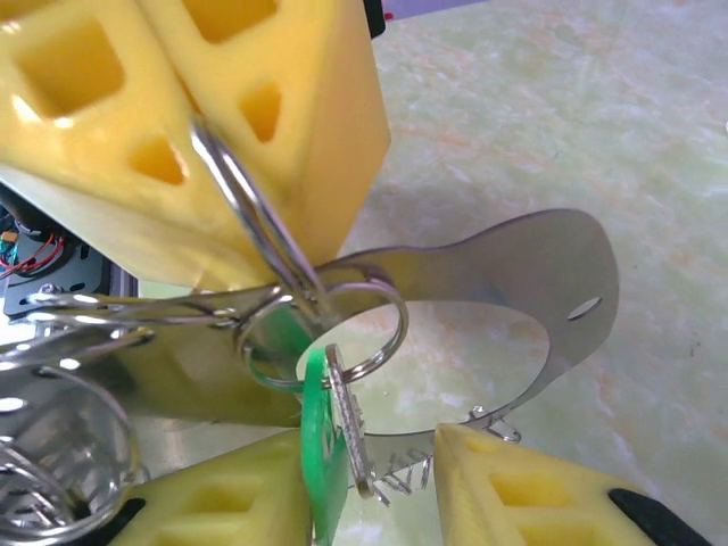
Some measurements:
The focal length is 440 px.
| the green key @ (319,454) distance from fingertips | 2.3 centimeters |
